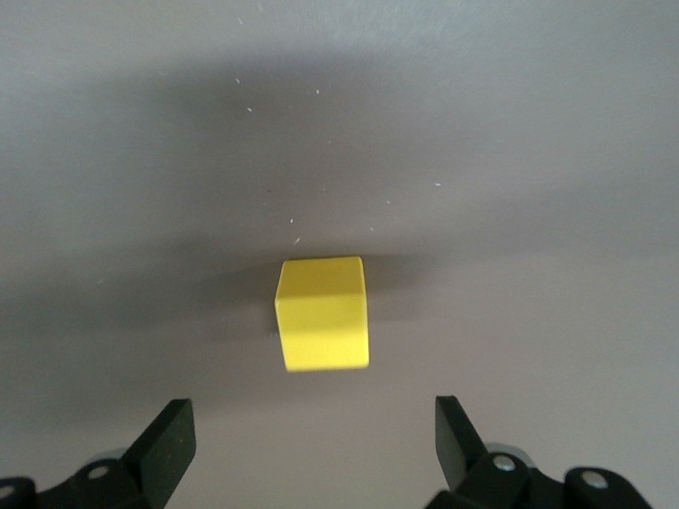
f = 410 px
Operator: To grasp the block, what opening width is needed?
Robot: around 5.2 cm
